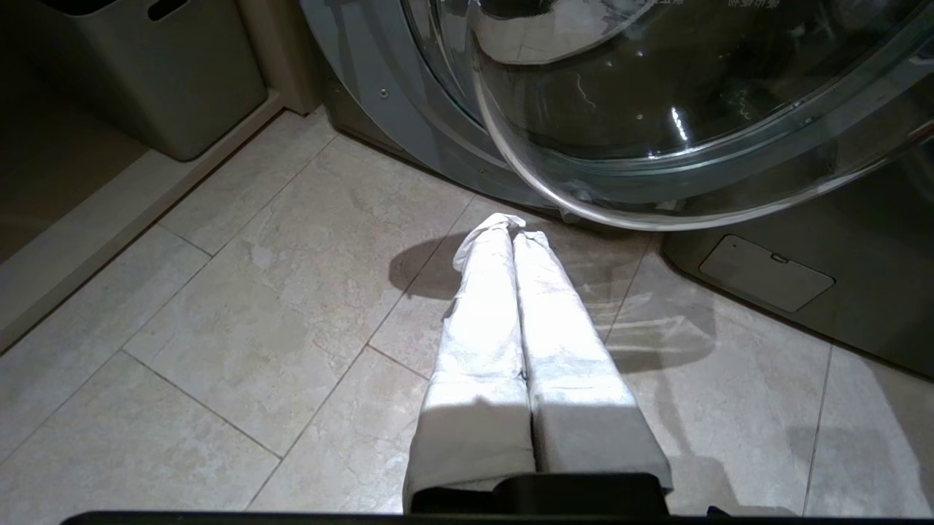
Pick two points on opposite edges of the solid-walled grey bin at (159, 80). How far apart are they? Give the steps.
Physical size ≈ 40.9 cm
Edge pixels: (50, 80), (262, 80)
Size in pixels = 262 - 50 = 212 px
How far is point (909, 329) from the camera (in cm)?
70.1
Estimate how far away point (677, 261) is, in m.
0.849
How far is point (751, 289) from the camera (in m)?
0.792
